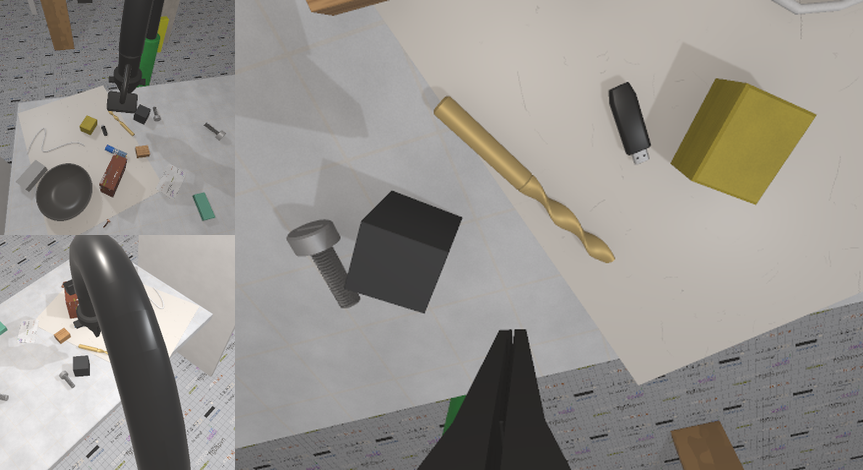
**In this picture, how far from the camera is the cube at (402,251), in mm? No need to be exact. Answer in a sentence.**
The cube at (402,251) sits about 168 mm away.

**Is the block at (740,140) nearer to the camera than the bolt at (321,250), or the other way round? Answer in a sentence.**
That would be the block.

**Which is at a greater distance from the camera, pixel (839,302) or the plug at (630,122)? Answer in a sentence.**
Pixel (839,302) is farther.

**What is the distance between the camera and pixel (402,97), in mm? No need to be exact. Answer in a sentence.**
I'd estimate 175 mm.

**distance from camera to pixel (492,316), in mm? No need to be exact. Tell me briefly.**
Somewhere near 239 mm.

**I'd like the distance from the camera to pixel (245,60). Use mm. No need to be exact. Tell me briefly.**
Estimated at 165 mm.

